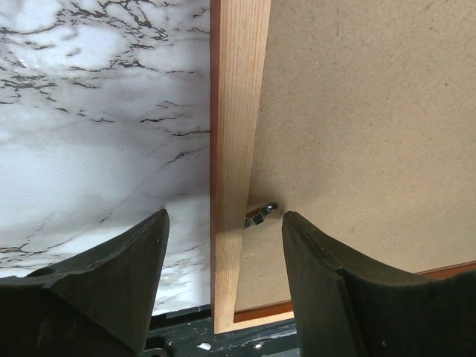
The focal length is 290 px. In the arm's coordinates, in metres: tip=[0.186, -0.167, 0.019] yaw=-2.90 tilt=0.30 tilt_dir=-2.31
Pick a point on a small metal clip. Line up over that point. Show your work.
Small metal clip: at (255, 217)
Where the gripper would land: (227, 218)
Error right in the picture ~ 0.013 m
Error up in the picture ~ 0.002 m
Picture right, in the arm's axes = (cos(yaw), sin(yaw)) = (cos(-2.90), sin(-2.90)) = (-0.971, -0.239)
Picture up, in the arm's axes = (-sin(yaw), cos(yaw)) = (0.239, -0.971)
Move = error right * picture right + error up * picture up = 0.013 * (-0.971, -0.239) + 0.002 * (0.239, -0.971) = (-0.012, -0.005) m
Target = tip + move = (0.186, -0.167) + (-0.012, -0.005) = (0.174, -0.172) m
Distance to move = sqrt((-0.012)**2 + (-0.005)**2) = 0.013 m
Lined up before moving (within 0.02 m)? 0.013 < 0.02, so yes
